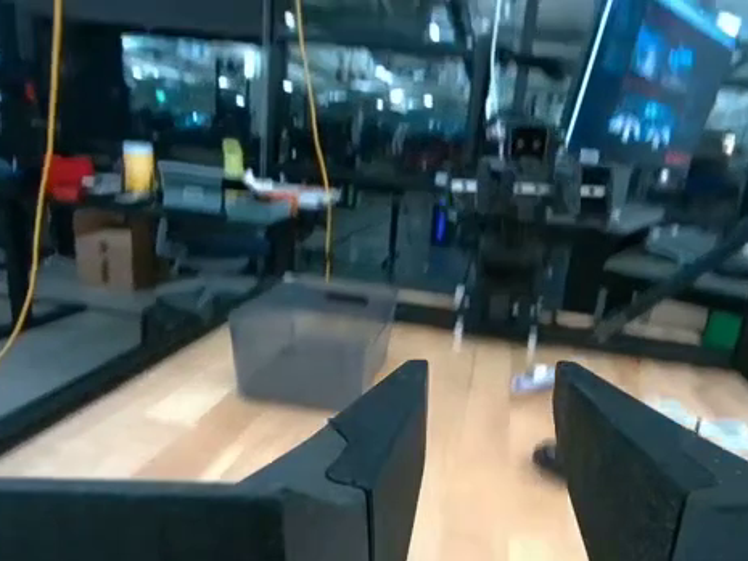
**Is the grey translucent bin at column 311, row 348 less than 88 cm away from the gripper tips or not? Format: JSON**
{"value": true}

